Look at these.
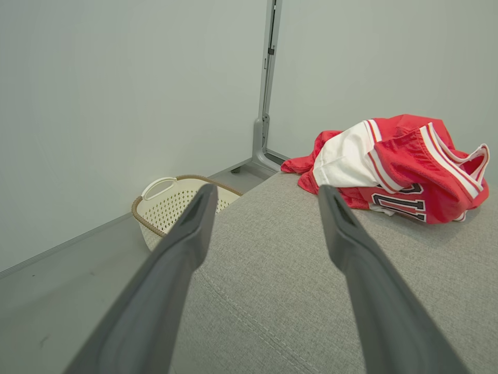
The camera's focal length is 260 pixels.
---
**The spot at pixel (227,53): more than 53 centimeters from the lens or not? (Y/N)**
Y

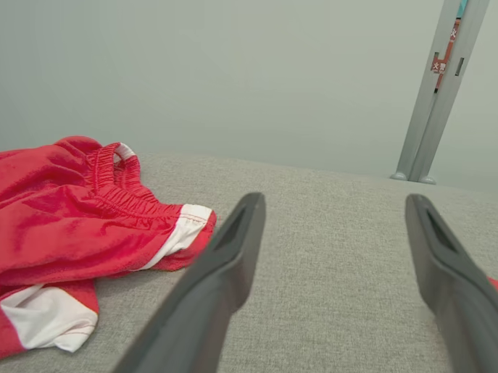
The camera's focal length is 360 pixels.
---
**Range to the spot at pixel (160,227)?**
I'd estimate 29.2 centimeters.

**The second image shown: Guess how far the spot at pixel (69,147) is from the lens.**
Approximately 35.7 centimeters.

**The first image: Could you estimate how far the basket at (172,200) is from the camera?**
About 73.7 centimeters from the camera.

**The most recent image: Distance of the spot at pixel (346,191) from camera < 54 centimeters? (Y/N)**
Y

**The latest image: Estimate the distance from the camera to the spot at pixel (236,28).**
About 66.2 centimeters from the camera.

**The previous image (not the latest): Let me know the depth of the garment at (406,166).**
The depth is 27.1 centimeters.

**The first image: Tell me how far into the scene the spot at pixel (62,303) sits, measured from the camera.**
Around 56.4 centimeters.

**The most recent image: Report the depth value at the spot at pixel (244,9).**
It's 64.5 centimeters away.

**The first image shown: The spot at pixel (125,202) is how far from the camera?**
It's about 67.9 centimeters away.

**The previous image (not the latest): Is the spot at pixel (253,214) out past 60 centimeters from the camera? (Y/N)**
N

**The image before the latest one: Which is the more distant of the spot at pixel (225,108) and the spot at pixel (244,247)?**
The spot at pixel (225,108) is further.

